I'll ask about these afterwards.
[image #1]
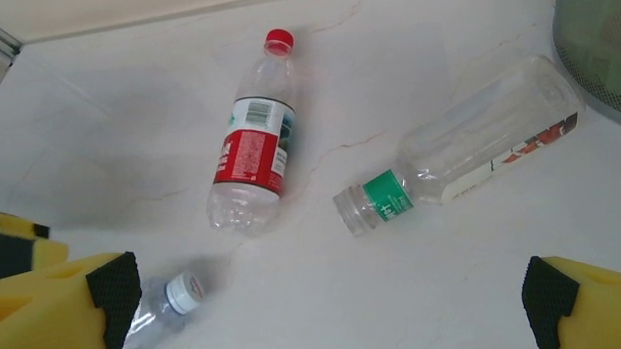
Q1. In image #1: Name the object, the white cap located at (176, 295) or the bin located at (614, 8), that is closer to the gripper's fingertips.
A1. bin

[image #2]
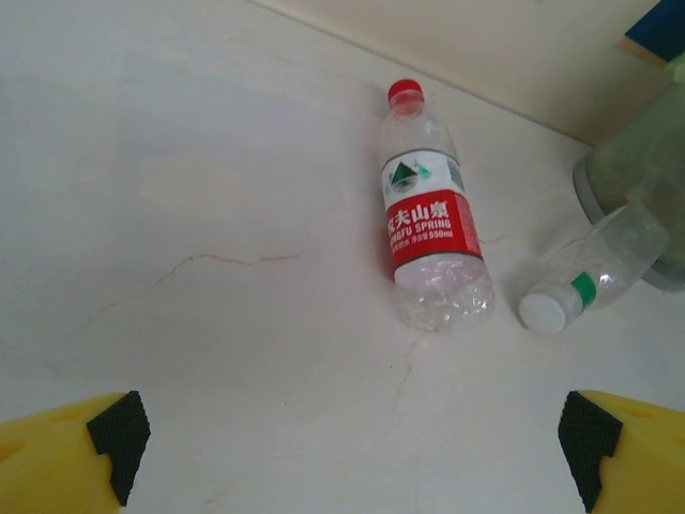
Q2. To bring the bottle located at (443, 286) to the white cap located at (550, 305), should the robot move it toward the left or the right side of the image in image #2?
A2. right

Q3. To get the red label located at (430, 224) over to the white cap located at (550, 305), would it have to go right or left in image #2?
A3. right

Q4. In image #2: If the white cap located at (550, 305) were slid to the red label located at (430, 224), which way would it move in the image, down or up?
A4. up

